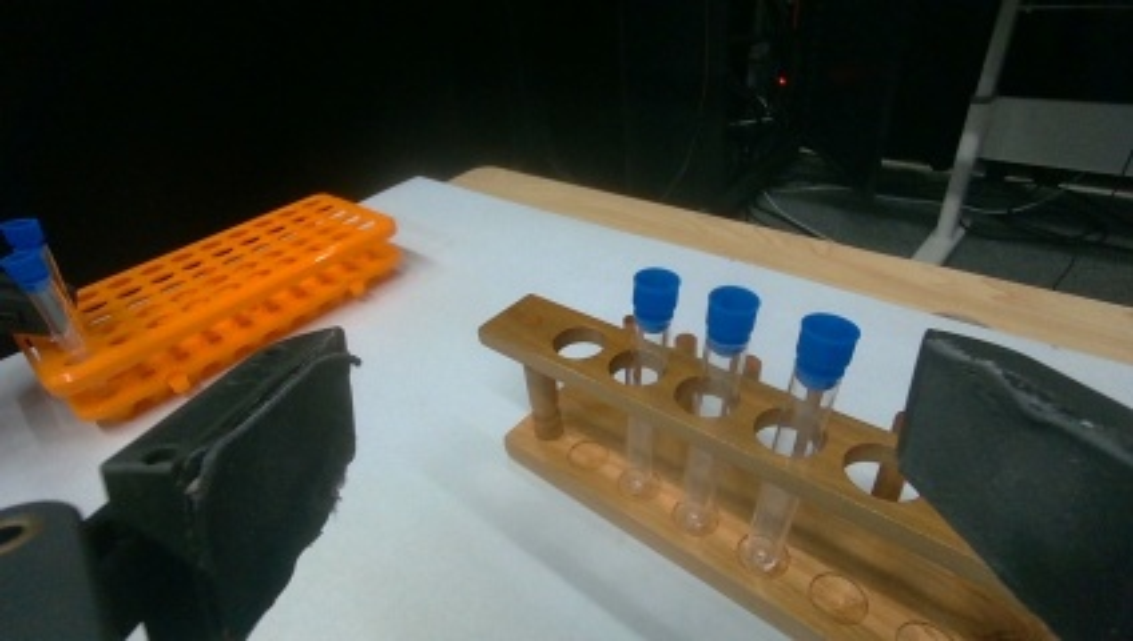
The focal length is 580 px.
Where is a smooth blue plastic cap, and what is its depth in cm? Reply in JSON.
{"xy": [656, 281], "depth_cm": 20.1}
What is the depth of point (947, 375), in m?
0.08
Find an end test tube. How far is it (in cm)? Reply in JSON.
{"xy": [827, 337], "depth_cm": 16.5}
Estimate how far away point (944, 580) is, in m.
0.21
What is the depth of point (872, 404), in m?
0.31
